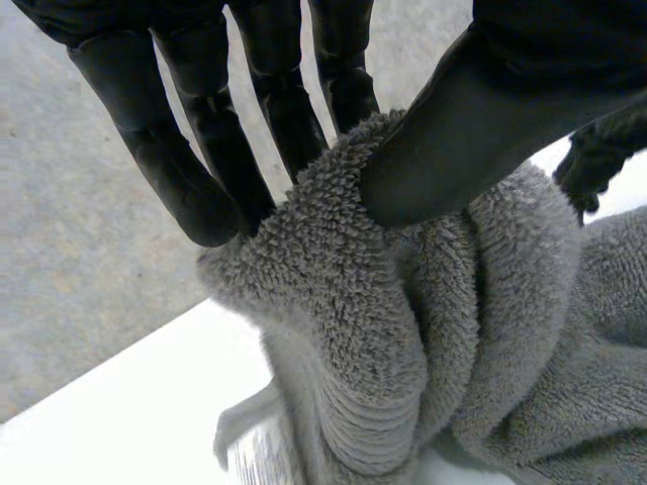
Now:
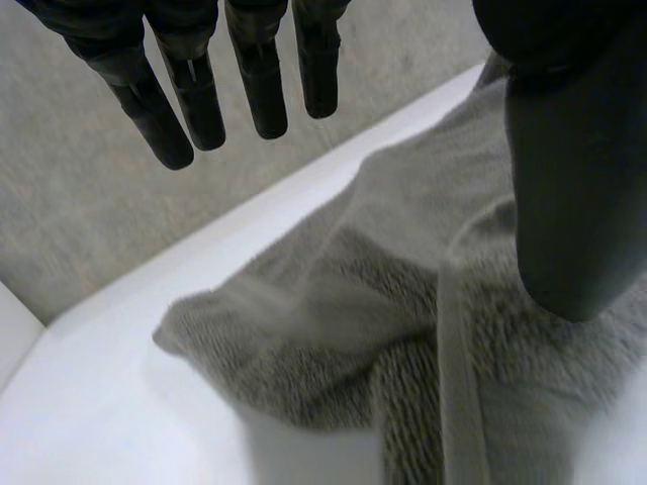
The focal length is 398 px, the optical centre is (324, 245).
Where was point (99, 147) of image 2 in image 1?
[32, 269]
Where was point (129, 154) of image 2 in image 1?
[64, 274]
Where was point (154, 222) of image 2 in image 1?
[86, 339]
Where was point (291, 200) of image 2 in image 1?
[222, 322]
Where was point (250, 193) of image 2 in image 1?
[187, 306]
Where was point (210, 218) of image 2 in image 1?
[146, 332]
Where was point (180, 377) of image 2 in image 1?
out of view
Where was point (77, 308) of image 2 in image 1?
out of view
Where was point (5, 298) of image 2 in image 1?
out of view
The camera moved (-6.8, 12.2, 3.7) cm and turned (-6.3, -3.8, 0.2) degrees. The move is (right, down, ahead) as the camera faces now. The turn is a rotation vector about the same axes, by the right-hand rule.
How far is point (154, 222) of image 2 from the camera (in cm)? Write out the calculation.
Match in image 1: (86, 339)
Lens distortion: small
Without the rotation = (86, 339) rotated by (6.3, 3.8, -0.2) degrees = (125, 292)
Disparity in y = 292 − 222 = 70 px
Pixels from centre = 292 − 245 = 47 px
Depth = (focal length × move down − pixels from centre × move ahead) / disparity = (398 × 12.2 − 47 × 3.7) / 70 = (4855.6 − 173.9) / 70 = 4681.7 / 70 = 66.9 cm
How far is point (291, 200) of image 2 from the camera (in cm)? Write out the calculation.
Match in image 1: (222, 322)
Lens distortion: small
Without the rotation = (222, 322) rotated by (6.3, 3.8, -0.2) degrees = (251, 277)
Disparity in y = 277 − 200 = 77 px
Pixels from centre = 277 − 245 = 32 px
Depth = (focal length × move down − pixels from centre × move ahead) / disparity = (398 × 12.2 − 32 × 3.7) / 77 = (4855.6 − 118.4) / 77 = 4737.2 / 77 = 61.5 cm
